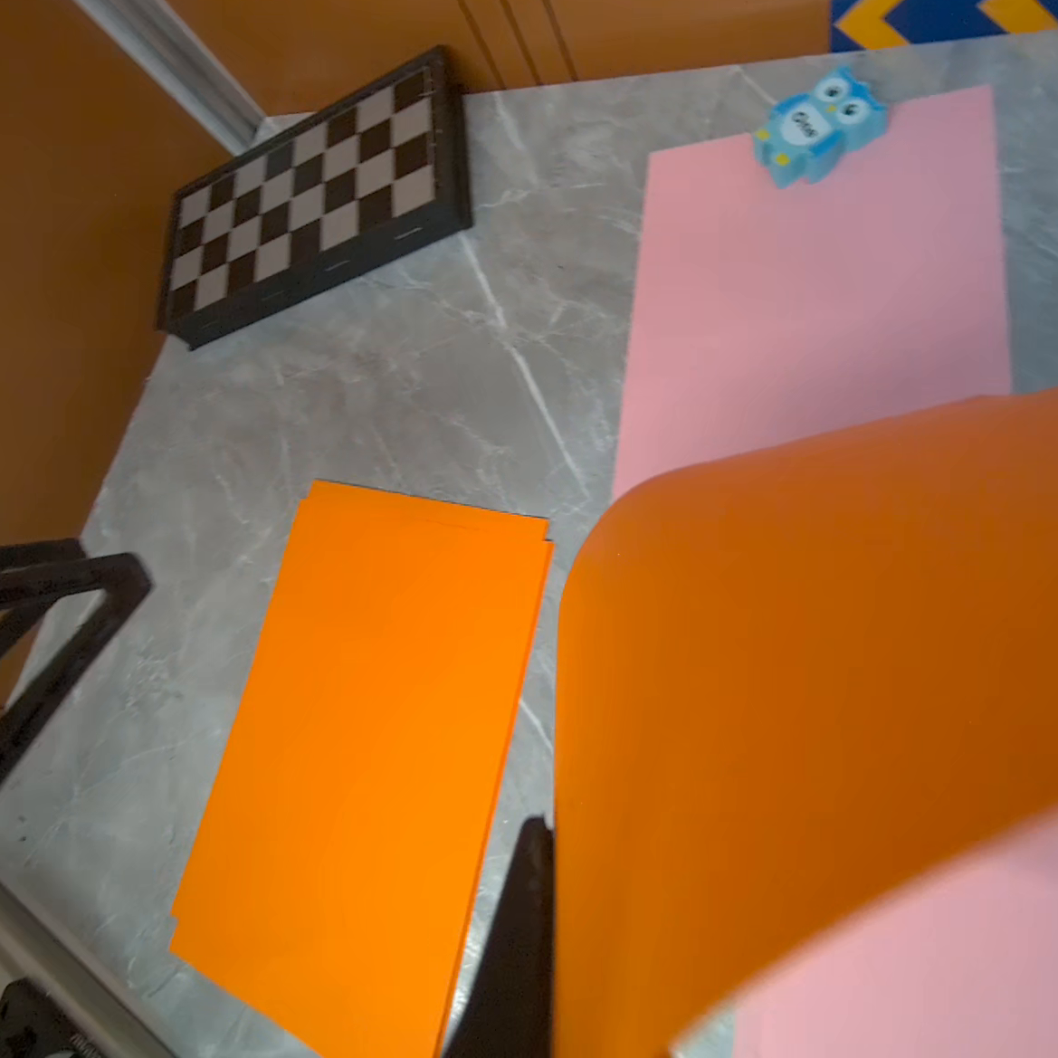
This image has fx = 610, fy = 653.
> Is the blue owl block at (830, 120) too wide for gripper fingers that max out at 120 millimetres?
[a] Yes
[b] No
[b] No
> Toward the blue owl block at (830, 120), does the pink paper at (818, 301) need to move up or down in the image?
[a] up
[b] down
[a] up
> If the robot picked up the checkered board at (353, 188), which horizontal direction would it need to carry it to reach the pink paper at (818, 301)?
[a] left
[b] right
[b] right
> Should the blue owl block at (830, 120) be moved right or left so that it lands in the horizontal middle of the photo?
[a] right
[b] left
[b] left
